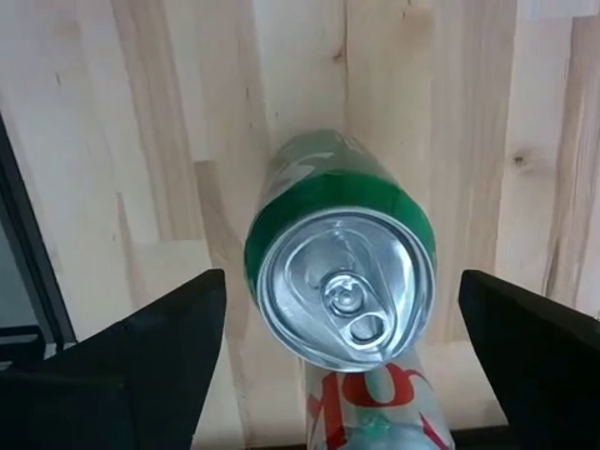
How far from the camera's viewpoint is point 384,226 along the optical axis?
4.54 inches

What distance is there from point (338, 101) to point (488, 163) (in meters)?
0.093

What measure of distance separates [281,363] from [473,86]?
8.25 inches

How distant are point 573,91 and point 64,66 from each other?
0.892ft

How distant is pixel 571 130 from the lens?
221 mm

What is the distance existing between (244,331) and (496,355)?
7.99 inches

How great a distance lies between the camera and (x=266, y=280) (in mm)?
120

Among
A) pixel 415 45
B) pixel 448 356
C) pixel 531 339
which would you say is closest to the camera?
pixel 531 339

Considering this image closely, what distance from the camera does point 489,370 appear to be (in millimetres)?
92

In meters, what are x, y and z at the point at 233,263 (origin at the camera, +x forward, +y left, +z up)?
(0.253, 0.041, -0.023)

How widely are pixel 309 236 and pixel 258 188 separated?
0.410 feet

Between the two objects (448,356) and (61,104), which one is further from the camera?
(448,356)

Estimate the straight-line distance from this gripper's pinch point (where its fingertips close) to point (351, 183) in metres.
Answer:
0.032

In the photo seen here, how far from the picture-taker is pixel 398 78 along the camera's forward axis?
0.213 meters

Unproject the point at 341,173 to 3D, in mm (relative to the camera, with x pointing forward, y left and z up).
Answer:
(126, -13, 16)

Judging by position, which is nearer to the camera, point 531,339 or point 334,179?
point 531,339

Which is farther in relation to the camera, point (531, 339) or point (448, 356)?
point (448, 356)

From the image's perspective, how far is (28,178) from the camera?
0.769 ft

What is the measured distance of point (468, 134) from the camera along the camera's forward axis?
0.731 ft

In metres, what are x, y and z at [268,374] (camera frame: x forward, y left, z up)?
(0.282, 0.022, -0.103)

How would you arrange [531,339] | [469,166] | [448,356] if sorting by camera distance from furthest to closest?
1. [448,356]
2. [469,166]
3. [531,339]

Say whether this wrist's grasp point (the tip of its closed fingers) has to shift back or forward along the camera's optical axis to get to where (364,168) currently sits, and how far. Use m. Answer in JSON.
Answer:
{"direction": "forward", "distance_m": 0.030}

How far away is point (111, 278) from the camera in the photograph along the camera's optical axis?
0.257 metres

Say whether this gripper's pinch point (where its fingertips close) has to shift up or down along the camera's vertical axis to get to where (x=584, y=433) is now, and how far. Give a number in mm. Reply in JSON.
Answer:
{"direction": "down", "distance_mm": 17}

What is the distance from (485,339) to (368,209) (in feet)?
0.146

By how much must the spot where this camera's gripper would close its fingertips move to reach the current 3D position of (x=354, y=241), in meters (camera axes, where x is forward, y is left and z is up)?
(0.007, -0.001, 0.013)

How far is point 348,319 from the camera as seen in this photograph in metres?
0.120
